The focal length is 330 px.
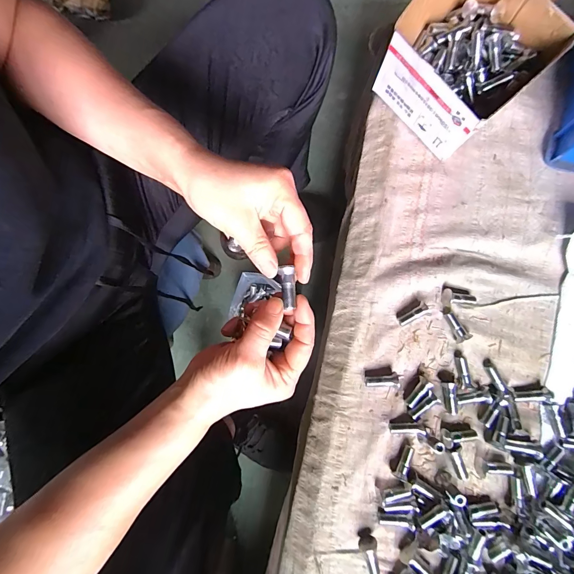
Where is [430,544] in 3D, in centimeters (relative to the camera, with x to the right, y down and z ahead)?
(14.8, 26.7, 33.8)

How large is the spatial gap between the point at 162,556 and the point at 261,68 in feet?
1.524

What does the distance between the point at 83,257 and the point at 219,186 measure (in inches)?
6.21

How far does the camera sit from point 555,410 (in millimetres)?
361

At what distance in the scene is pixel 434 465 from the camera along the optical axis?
0.361 metres

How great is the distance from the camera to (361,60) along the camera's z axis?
2.428 ft

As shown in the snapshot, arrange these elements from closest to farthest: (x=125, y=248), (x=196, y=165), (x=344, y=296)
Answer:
(x=196, y=165) < (x=125, y=248) < (x=344, y=296)

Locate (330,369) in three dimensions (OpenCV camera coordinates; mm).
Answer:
(51, 98, 389)

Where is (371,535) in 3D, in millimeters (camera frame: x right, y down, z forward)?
(91, 266, 350)

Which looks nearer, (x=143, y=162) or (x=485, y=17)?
(x=143, y=162)

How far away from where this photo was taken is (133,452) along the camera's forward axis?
0.767 feet

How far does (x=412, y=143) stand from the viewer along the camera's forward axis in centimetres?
40.3

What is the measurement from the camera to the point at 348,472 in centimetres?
35.8

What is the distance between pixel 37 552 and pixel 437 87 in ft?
1.645

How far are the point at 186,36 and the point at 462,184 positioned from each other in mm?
351

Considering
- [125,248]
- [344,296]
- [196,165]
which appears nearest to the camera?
[196,165]

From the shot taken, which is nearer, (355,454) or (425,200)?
(355,454)

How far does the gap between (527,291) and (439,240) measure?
0.119m

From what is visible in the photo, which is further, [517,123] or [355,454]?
[517,123]

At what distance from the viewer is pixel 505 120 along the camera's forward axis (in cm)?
41.1

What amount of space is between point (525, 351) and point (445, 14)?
404mm

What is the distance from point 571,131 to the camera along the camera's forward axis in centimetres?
37.1

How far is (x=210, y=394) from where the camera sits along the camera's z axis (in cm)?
23.8
